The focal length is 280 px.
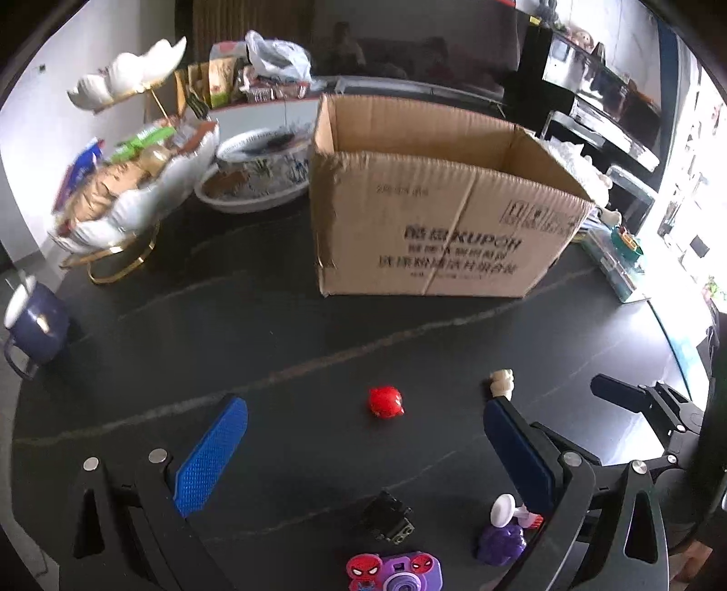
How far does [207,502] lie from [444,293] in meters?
0.292

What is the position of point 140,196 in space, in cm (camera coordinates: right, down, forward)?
(-22.2, -11.8, 19.2)

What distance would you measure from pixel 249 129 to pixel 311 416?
1370 mm

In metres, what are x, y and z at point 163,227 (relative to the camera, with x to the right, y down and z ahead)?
(-0.307, -0.135, 0.330)

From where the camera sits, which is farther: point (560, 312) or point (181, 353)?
point (560, 312)

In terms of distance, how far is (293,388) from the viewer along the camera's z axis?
217 millimetres

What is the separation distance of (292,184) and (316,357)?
26.1cm

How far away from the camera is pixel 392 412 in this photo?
7.39 inches

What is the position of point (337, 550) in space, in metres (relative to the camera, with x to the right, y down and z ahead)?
(-0.020, 0.166, 0.146)

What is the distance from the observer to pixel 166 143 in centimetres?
24.3

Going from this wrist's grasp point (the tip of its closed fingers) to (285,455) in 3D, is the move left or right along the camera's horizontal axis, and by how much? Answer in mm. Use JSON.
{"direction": "left", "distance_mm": 60}

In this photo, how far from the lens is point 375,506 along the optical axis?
0.501ft

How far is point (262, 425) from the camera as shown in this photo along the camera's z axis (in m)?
0.197

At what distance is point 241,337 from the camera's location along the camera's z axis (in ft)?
0.787

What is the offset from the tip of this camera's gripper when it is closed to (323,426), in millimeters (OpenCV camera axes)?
(-31, 50, 71)

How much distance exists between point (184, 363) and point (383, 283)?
20.3cm

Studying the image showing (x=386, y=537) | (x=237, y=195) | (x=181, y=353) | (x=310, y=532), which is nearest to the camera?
(x=386, y=537)

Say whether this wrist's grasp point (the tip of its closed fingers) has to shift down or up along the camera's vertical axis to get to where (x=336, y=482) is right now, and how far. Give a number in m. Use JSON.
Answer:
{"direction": "down", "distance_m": 0.086}

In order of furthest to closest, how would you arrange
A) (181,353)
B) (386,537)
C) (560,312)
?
(560,312), (181,353), (386,537)

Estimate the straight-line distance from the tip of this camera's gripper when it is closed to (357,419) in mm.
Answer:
89

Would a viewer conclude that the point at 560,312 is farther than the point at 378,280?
Yes

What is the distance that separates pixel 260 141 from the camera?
38.7 centimetres

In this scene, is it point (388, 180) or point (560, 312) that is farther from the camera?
point (560, 312)

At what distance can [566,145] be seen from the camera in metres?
0.371

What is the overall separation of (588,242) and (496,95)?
1.499m

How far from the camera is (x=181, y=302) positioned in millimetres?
255

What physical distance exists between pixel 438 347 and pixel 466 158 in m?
0.217
